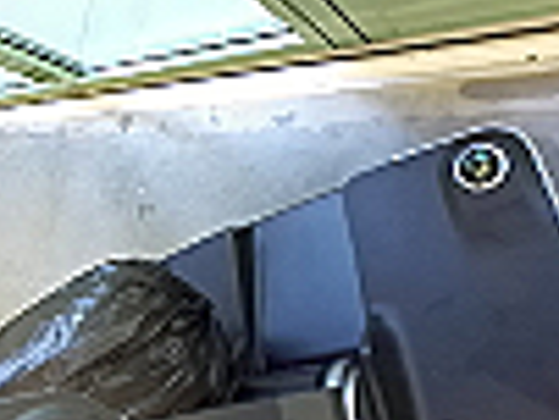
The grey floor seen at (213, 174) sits 118 cm from the camera.
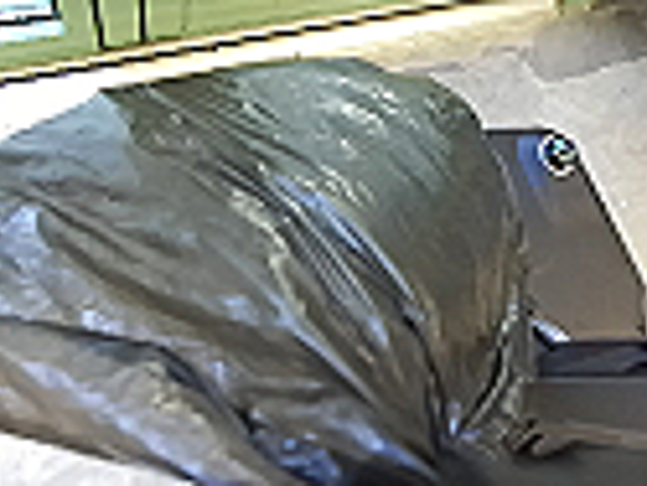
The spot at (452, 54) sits 103 cm from the camera.
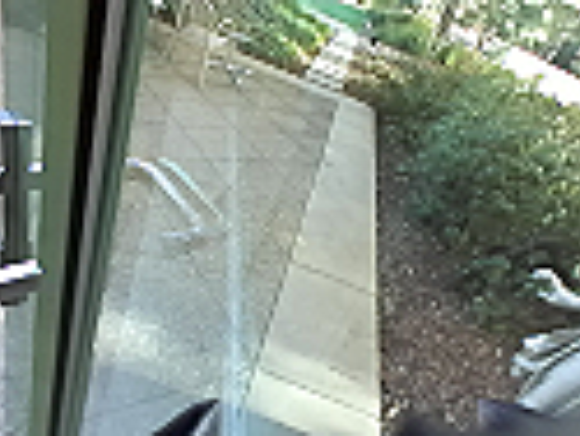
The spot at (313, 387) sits 134 cm from the camera.
